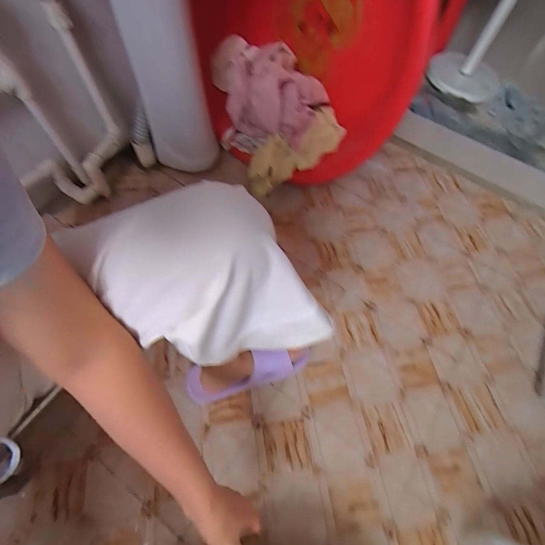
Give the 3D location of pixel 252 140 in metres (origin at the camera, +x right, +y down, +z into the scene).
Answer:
(-0.059, -0.385, 0.861)

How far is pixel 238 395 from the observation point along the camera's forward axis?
61.8cm

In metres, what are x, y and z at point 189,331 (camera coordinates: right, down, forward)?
(-0.083, 0.059, 0.292)

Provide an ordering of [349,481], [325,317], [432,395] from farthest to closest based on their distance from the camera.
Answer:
[432,395], [349,481], [325,317]

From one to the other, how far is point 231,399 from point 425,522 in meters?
0.418

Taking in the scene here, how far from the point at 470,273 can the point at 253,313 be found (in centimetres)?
70.5

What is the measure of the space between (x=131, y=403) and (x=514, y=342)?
0.808 meters

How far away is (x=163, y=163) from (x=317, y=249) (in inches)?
20.67

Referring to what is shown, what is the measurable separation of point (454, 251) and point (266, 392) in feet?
2.056

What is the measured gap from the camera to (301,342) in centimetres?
42.7

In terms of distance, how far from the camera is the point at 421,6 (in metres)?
0.610

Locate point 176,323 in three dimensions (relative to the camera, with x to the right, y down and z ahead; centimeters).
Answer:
(-9.4, 5.0, 29.1)

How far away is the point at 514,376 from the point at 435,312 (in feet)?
0.671

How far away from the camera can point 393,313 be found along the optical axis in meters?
0.730

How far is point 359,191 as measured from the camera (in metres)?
0.850

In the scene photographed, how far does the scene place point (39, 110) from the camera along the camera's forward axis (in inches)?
25.04

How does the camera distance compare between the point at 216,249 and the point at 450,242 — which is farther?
the point at 450,242

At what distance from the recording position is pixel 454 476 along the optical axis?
0.575 metres

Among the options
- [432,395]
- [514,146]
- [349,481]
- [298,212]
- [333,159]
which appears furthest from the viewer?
[514,146]

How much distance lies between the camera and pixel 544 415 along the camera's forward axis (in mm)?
616

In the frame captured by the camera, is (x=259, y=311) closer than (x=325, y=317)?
Yes

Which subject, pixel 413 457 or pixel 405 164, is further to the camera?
pixel 405 164

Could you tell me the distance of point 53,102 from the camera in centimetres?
65.8
